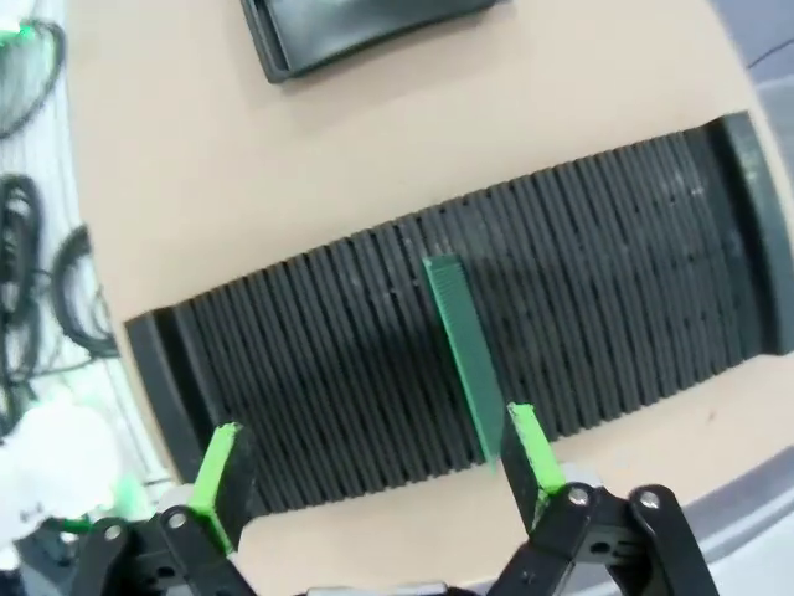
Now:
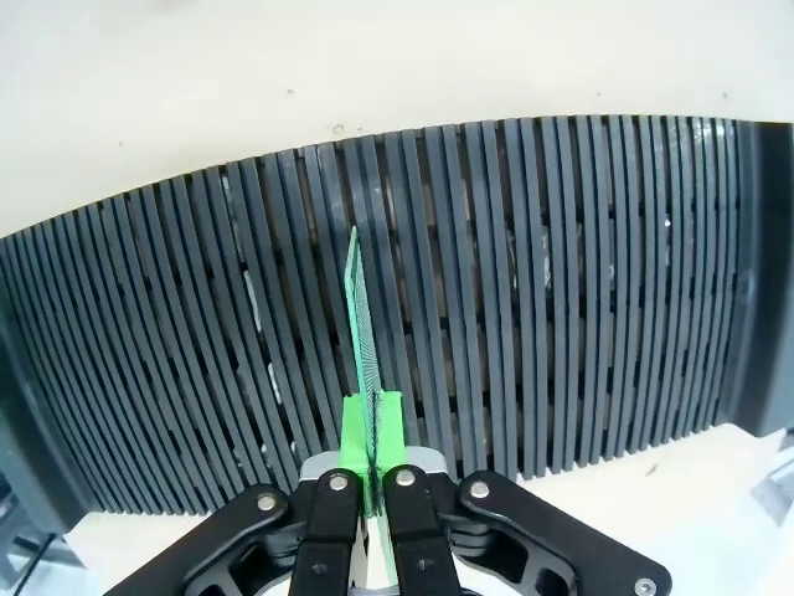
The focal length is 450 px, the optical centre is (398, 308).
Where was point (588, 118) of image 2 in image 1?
[585, 160]
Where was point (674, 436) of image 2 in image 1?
[714, 371]
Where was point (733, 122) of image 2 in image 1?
[684, 133]
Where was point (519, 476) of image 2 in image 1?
[602, 421]
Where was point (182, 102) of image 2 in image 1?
[327, 199]
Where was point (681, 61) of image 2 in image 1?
[641, 104]
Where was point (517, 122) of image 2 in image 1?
[543, 172]
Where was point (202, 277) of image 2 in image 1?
[364, 307]
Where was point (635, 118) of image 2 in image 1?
[615, 152]
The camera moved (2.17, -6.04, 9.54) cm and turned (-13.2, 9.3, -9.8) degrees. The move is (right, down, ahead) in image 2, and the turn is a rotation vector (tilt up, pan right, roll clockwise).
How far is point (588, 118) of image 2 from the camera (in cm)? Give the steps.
In image 1: (585, 160)
Lens distortion: too large to triangulate
Depth ≈ 16.7 cm
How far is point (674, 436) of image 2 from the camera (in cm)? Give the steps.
In image 1: (714, 371)
Lens distortion: too large to triangulate
Depth ≈ 22.5 cm
